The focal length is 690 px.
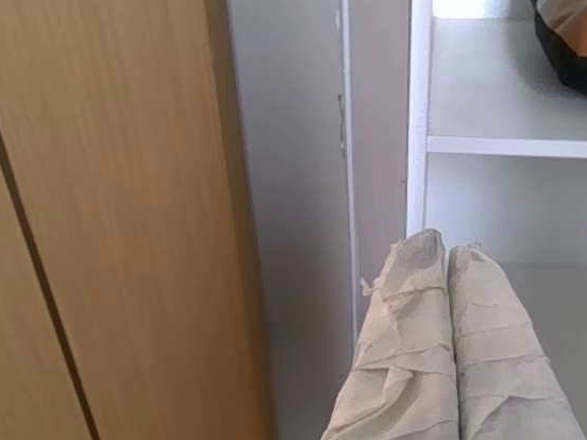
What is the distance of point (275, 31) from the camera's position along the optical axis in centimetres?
55.6

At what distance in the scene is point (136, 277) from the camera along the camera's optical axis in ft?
1.646

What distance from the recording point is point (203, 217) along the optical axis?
472 mm

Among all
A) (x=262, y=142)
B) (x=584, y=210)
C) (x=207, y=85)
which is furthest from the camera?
(x=584, y=210)

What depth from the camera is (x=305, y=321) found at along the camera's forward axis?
69.7 cm

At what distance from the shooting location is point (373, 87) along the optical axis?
0.578 metres

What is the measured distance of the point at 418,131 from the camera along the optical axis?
678 millimetres

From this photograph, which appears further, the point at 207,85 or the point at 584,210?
the point at 584,210

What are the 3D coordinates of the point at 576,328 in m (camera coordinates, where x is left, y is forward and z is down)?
(-0.480, 1.113, 0.183)

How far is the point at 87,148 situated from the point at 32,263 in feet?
0.335

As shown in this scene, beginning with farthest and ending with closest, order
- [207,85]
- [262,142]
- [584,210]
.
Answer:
1. [584,210]
2. [262,142]
3. [207,85]

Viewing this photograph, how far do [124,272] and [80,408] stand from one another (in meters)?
0.146

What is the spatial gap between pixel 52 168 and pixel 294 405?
40.9 centimetres

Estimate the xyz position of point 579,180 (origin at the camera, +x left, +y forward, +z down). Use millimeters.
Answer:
(-494, 1160, -70)

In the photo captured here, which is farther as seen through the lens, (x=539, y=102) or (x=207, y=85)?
(x=539, y=102)

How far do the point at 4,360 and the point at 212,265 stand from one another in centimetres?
19.7

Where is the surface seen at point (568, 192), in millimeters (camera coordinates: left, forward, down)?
(-484, 1180, -49)

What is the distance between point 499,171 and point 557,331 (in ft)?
0.961

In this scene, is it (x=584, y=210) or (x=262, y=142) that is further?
(x=584, y=210)

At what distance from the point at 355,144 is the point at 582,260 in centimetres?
81.9

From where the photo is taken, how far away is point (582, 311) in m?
1.146

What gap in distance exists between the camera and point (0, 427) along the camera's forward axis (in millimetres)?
595

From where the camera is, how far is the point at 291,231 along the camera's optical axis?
2.110 ft
